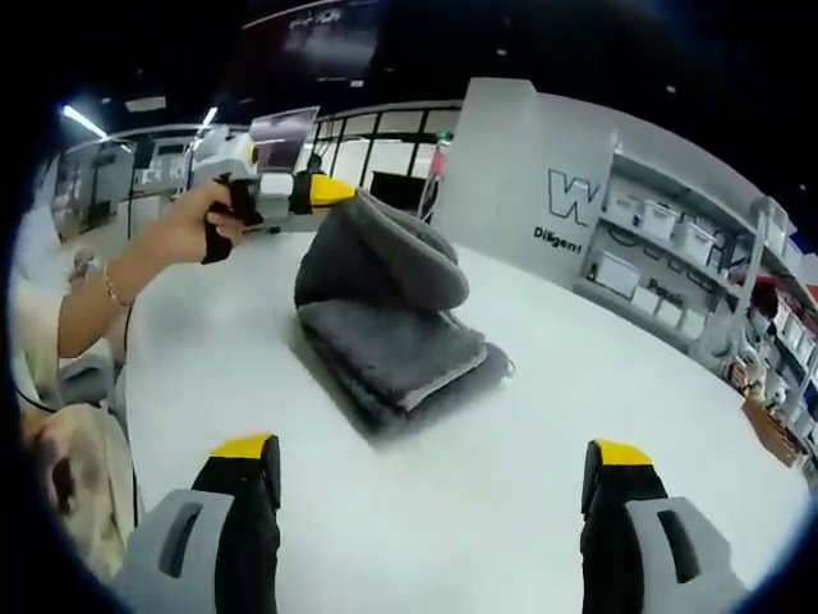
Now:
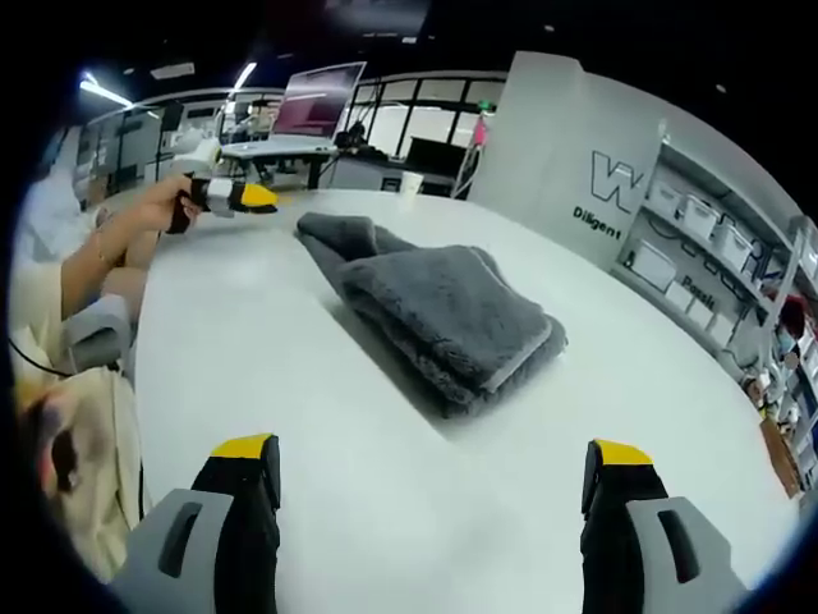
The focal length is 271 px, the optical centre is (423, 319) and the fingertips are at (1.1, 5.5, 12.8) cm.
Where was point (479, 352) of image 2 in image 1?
[402, 377]
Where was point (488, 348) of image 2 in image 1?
[412, 373]
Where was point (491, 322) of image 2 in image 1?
[416, 351]
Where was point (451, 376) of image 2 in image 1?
[376, 398]
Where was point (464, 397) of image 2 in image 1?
[383, 415]
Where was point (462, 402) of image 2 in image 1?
[381, 419]
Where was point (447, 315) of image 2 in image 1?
[377, 345]
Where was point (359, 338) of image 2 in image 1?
[310, 368]
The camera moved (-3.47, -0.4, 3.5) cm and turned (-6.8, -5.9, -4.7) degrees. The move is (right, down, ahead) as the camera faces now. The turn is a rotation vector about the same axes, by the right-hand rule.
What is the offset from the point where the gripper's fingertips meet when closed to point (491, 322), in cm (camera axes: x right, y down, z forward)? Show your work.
Same point in image 1: (416, 351)
Lens distortion: small
Without the rotation = (416, 351) rotated by (6.8, 5.9, 4.7) degrees = (443, 319)
Disparity in x = 443 - 491 = -48 px
Pixels from centre = 443 - 423 = 20 px
Depth = (focal length * move right - pixels from centre * move ahead) / disparity = (271 * (-3.47) - 20 * 3.5) / (-48) = (-940.37 - 70) / (-48) = -1010.37 / (-48) = 21.0 cm
Right of the camera = (x - centre x) * depth / focal length = (491 - 423) * 21.0 / 271 = 5.3 cm
Down from the camera = (y - centre y) * depth / focal length = (322 - 319) * 21.0 / 271 = 0.2 cm
Offset = (right, down, depth) - fingertips = (5.3, 0.2, 21.0) - (1.1, 5.5, 12.8) = (4.2, -5.3, 8.2) cm
Between the fingers? no
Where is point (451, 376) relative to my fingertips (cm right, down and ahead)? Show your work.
Same point in image 1: (376, 398)
Lens distortion: small
Without the rotation = (376, 398) rotated by (6.8, 5.9, 4.7) degrees = (400, 361)
Disparity in x = 400 - 451 = -51 px
Pixels from centre = 400 - 423 = -23 px
Depth = (focal length * move right - pixels from centre * move ahead) / disparity = (271 * (-3.47) - (-23) * 3.5) / (-51) = (-940.37 - (-80.5)) / (-51) = -859.87 / (-51) = 16.9 cm
Right of the camera: about 1.8 cm
Down from the camera: about 3.7 cm
Offset = (right, down, depth) - fingertips = (1.8, 3.7, 16.9) - (1.1, 5.5, 12.8) = (0.7, -1.8, 4.1) cm
Between the fingers? no
